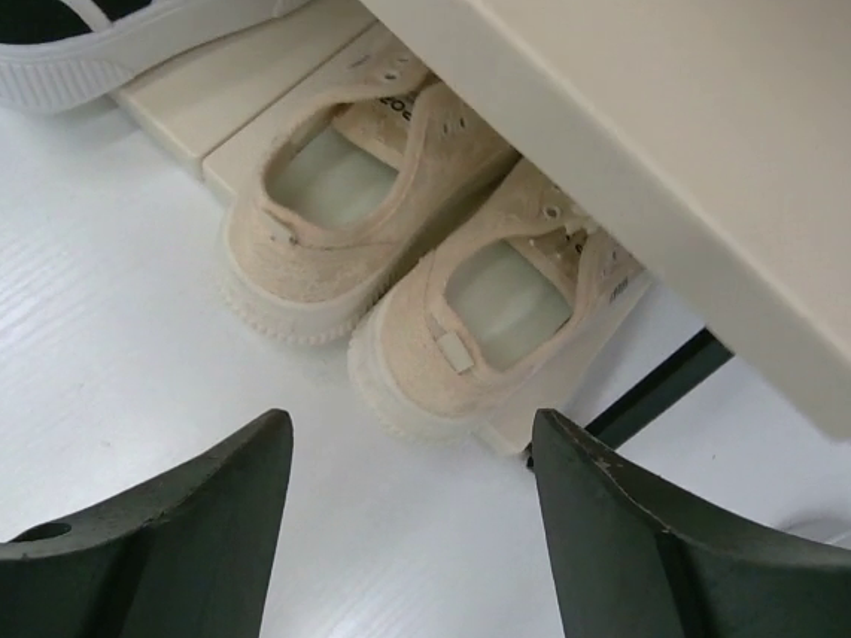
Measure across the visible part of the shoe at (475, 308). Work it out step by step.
Physical span ≈ 6.7 cm
Endpoints: (425, 257), (538, 372)
Span in pixels = √((538 − 425)² + (372 − 257)²) = 161 px
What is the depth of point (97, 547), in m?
0.066
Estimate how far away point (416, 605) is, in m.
0.305
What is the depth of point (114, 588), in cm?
6.2
